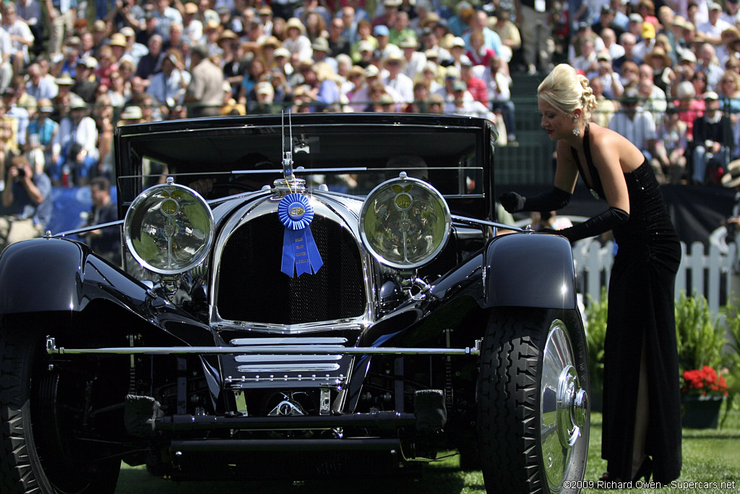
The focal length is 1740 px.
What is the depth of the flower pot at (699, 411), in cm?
1116.4
